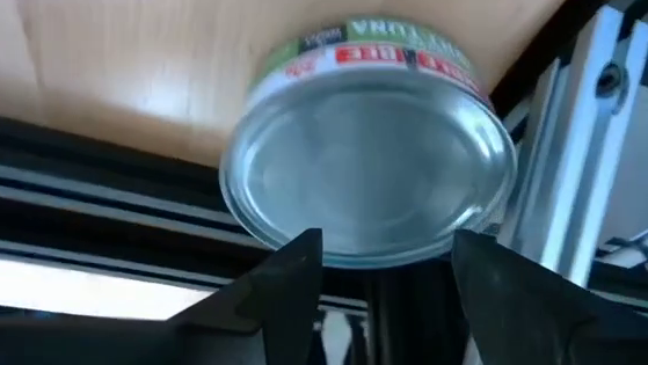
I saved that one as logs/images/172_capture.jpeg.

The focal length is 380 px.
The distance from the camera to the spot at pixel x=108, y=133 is 15 cm.
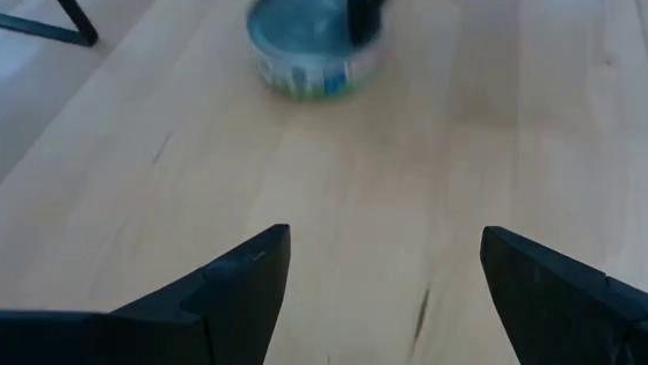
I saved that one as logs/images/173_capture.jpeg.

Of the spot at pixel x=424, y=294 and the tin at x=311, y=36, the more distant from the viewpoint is the tin at x=311, y=36.
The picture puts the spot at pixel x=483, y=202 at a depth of 20 cm.
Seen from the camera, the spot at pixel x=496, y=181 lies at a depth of 21 cm.
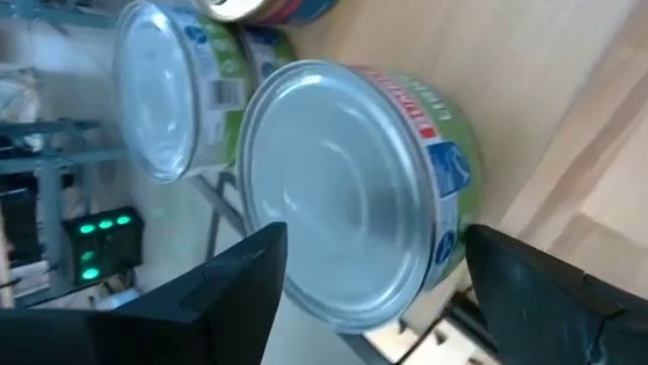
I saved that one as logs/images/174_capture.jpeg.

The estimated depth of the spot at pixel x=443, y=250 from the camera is 12 cm.
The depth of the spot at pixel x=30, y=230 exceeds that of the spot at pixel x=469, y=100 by 260 cm.
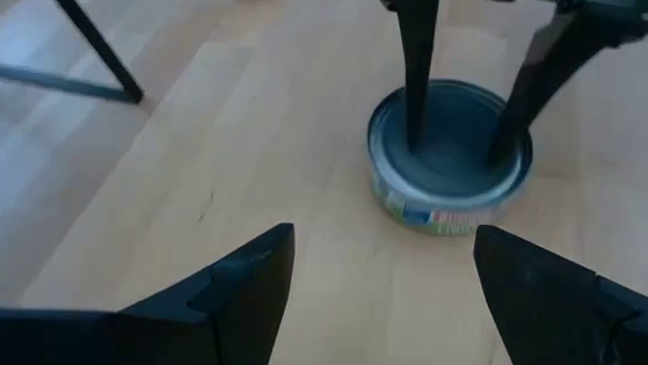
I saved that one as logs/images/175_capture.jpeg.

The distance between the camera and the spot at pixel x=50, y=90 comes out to 29 cm.
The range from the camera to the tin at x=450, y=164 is 20 cm.
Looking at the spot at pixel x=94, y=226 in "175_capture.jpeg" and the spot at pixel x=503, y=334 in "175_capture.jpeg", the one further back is the spot at pixel x=94, y=226 in "175_capture.jpeg".
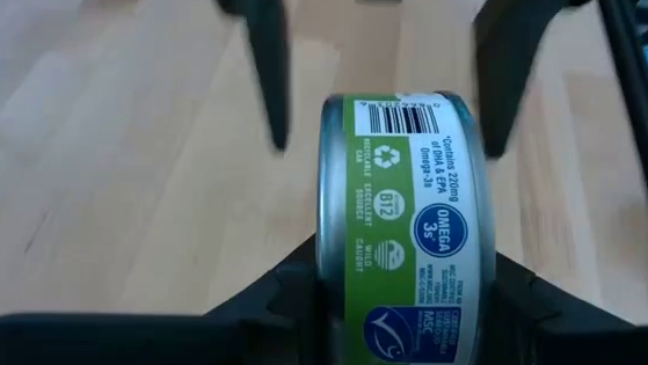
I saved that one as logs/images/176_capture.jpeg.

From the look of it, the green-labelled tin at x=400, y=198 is 7 cm from the camera.
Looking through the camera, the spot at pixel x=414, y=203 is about 7 cm away.
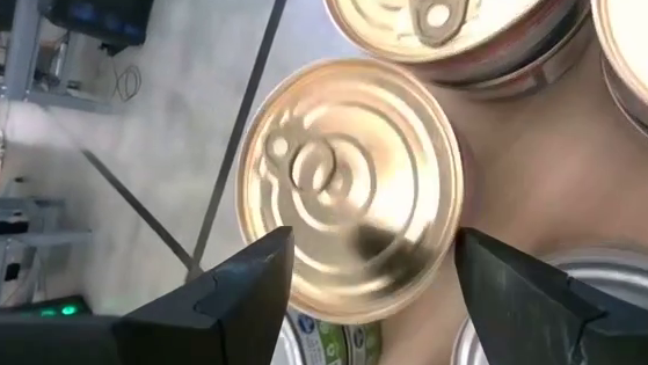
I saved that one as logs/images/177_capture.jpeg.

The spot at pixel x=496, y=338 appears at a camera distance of 8 cm.
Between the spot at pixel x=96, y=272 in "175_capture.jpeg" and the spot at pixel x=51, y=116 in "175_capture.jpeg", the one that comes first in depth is the spot at pixel x=96, y=272 in "175_capture.jpeg".
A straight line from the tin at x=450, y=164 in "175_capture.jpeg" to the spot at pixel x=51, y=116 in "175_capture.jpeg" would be 28 cm long.
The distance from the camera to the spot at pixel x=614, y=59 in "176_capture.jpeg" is 32 cm.
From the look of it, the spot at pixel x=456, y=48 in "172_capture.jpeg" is 12 cm from the camera.
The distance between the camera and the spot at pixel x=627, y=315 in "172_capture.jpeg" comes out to 6 cm.
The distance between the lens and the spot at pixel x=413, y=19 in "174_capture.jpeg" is 16 cm.
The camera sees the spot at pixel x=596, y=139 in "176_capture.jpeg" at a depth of 27 cm.
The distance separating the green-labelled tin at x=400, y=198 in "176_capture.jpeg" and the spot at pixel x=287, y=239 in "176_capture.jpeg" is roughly 17 cm.
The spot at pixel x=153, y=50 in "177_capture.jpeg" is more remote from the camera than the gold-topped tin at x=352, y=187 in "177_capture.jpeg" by 208 cm.
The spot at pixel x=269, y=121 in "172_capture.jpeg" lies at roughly 11 cm from the camera.
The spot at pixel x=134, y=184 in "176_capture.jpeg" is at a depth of 25 cm.
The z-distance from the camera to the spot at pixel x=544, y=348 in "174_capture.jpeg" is 7 cm.
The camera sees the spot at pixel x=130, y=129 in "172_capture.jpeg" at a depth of 15 cm.
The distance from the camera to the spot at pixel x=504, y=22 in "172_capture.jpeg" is 11 cm.
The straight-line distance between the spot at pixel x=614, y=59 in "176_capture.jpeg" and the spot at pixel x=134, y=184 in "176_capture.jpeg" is 40 cm.
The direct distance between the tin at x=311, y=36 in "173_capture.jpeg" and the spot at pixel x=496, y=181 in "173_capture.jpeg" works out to 15 cm.
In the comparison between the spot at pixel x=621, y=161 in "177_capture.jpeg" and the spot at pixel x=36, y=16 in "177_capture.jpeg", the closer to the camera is the spot at pixel x=621, y=161 in "177_capture.jpeg".
